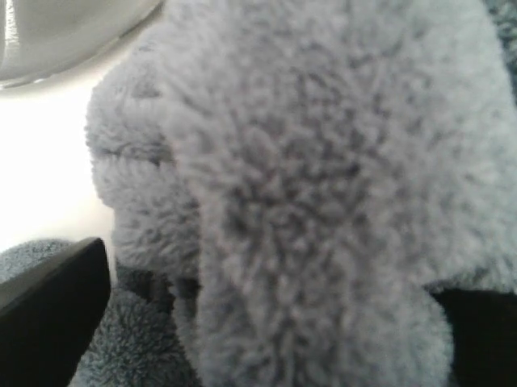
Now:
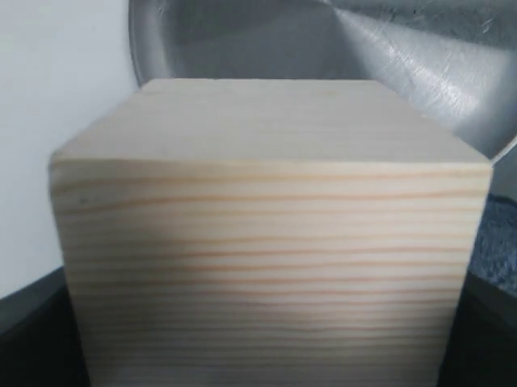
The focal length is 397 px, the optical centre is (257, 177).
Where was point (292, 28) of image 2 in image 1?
out of view
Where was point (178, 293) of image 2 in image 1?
out of view
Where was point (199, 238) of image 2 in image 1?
out of view
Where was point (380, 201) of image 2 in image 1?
out of view
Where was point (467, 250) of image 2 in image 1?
out of view
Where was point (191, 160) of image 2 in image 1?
out of view
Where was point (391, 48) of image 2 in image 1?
out of view
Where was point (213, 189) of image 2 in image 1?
out of view
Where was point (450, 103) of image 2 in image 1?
out of view
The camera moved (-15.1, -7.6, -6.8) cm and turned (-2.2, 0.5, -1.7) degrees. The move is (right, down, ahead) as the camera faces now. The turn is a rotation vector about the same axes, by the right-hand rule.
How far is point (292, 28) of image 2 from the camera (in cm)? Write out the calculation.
Same point in image 1: out of view, so can't triangulate
Depth by eye ≈ 25.1 cm
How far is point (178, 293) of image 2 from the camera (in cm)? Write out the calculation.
Same point in image 1: out of view, so can't triangulate
Depth by eye ≈ 7.2 cm
